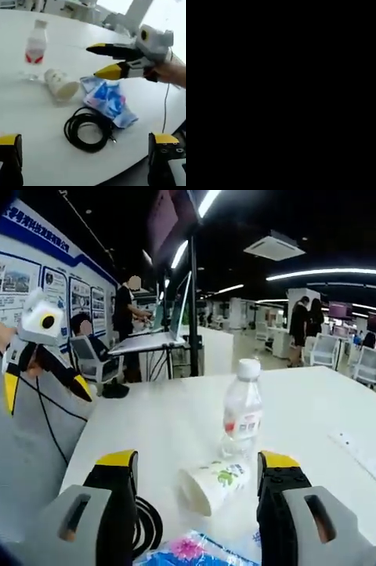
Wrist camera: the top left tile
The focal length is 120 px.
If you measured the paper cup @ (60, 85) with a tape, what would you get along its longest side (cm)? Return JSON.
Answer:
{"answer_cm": 9.5}
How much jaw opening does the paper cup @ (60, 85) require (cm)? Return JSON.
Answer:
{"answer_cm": 6.3}
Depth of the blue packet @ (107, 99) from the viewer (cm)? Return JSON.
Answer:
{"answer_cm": 32.0}
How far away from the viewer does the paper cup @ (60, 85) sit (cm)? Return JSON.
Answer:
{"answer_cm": 29.3}
